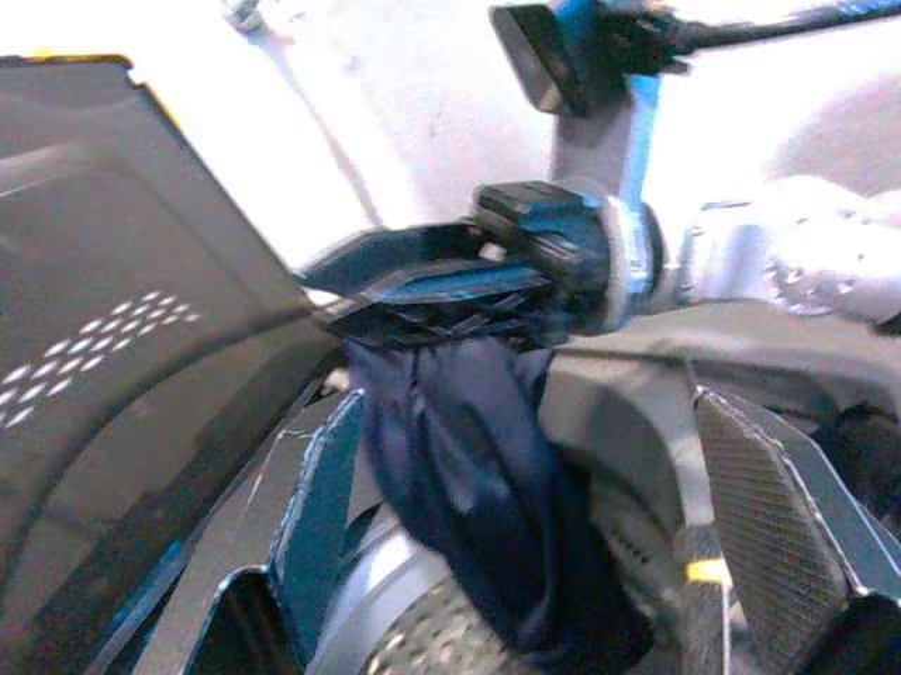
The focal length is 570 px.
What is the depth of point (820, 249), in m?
0.228
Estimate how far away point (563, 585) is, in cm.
41.6
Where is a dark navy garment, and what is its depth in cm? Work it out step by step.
Position in the image: (479, 492)
Opposite edges: (411, 535), (577, 476)
Span in the image = sqrt((577 - 411)^2 + (535 - 476)^2) = 176 px
True span: about 13.6 cm
Depth = focal length * true span / span in the image = 570 * 13.6 / 176 = 44.0 cm
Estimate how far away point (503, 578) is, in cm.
42.5
